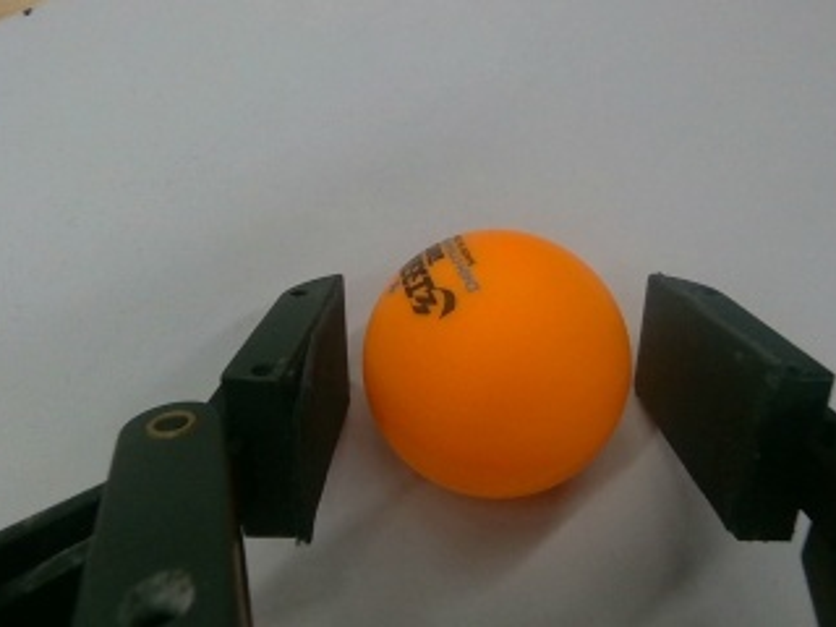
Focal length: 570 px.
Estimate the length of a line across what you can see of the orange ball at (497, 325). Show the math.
True size ≈ 3.8 cm
Opposite edges: (497, 231), (497, 497)
Size in pixels = 497 − 231 = 266 px
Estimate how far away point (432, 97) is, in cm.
14.5
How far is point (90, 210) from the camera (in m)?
0.13
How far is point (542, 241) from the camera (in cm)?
8.3
